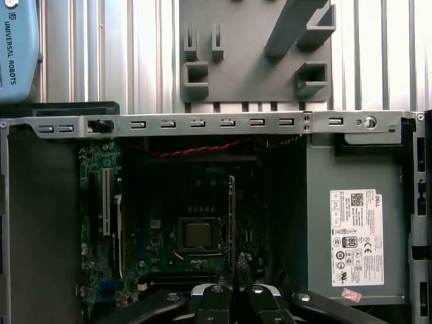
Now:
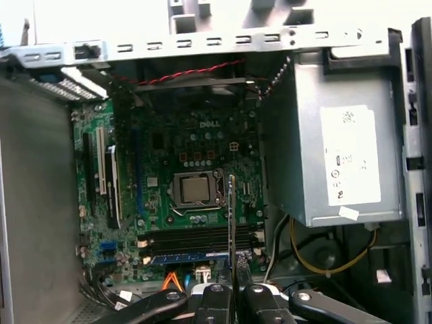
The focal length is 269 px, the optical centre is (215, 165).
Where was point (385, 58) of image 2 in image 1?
[397, 147]
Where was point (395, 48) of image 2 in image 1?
[408, 137]
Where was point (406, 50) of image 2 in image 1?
[418, 139]
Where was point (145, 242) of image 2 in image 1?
[145, 285]
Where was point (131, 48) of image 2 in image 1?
[144, 125]
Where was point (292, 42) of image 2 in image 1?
[306, 127]
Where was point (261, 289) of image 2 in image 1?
on the gripper
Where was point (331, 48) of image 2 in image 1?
[344, 134]
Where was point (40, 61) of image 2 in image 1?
[54, 132]
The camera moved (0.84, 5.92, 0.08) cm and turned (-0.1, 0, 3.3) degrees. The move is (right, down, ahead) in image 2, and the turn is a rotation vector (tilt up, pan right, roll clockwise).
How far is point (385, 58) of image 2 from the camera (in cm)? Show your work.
Match in image 1: (397, 147)
Lens distortion: small
Corrected for the turn = (397, 147) rotated by (0.1, 0, -3.3) degrees = (396, 136)
Shift in y = 136 − 58 = 78 px
Pixels from centre = 136 − 165 = -29 px
Depth = (focal length × move down − pixels from centre × move ahead) / shift = (269 × 5.92 − (-29) × 0.08) / 78 = (1592.48 − (-2.32)) / 78 = 1594.8 / 78 = 20.4 cm
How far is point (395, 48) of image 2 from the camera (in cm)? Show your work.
Match in image 1: (408, 137)
Lens distortion: small
Corrected for the turn = (408, 137) rotated by (0.1, 0, -3.3) degrees = (406, 125)
Shift in y = 125 − 48 = 77 px
Pixels from centre = 125 − 165 = -40 px
Depth = (focal length × move down − pixels from centre × move ahead) / shift = (269 × 5.92 − (-40) × 0.08) / 77 = (1592.48 − (-3.2)) / 77 = 1595.68 / 77 = 20.7 cm
